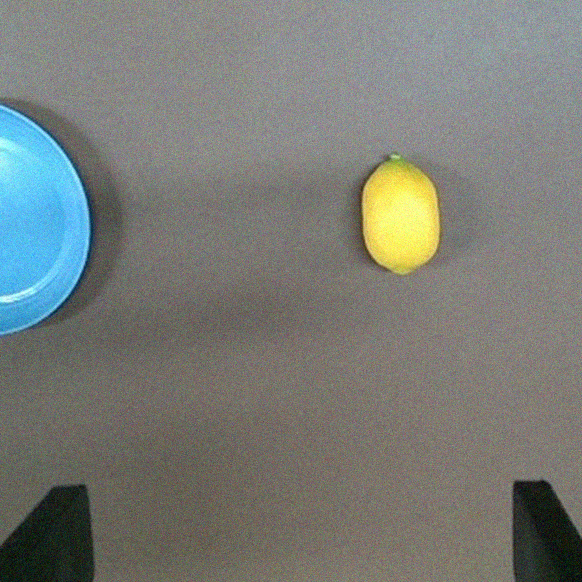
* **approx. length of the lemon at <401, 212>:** 3.6 in
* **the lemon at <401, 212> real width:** 2.4 in
